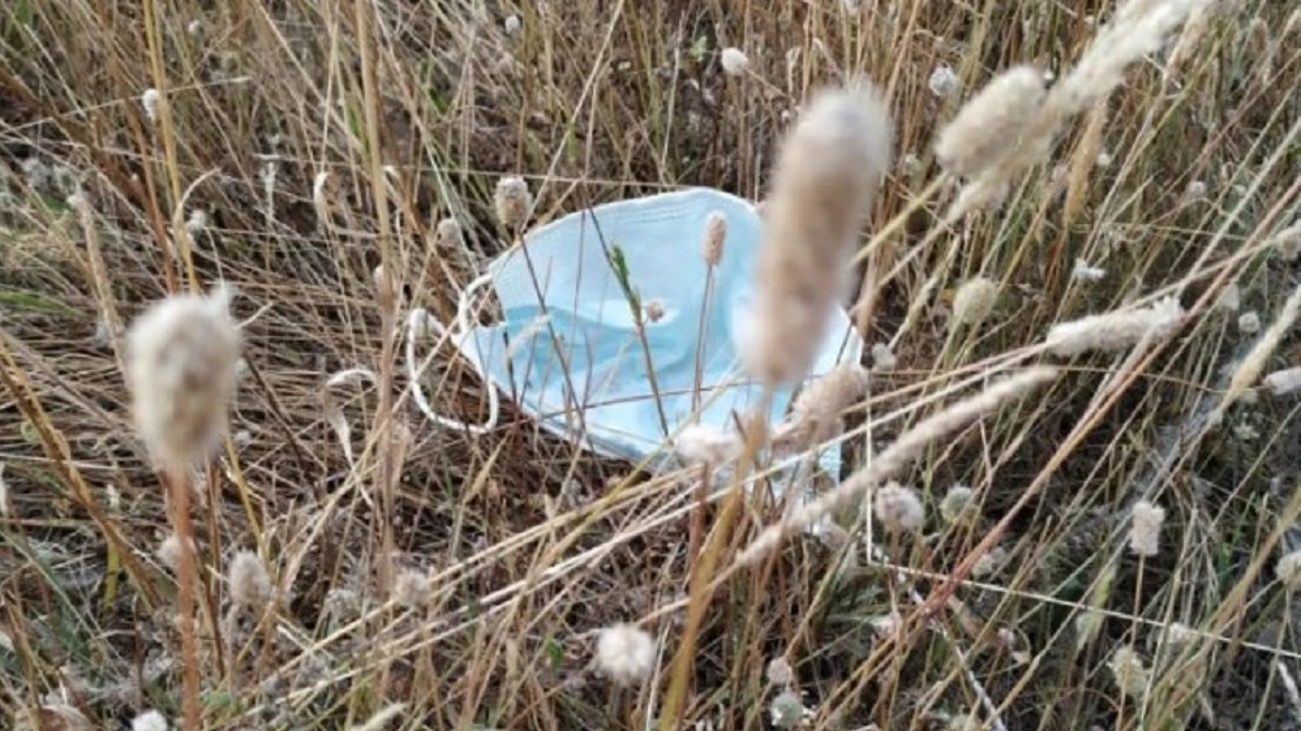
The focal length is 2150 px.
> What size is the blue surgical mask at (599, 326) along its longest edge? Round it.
17 centimetres.
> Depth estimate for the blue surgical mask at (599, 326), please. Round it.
87 centimetres.
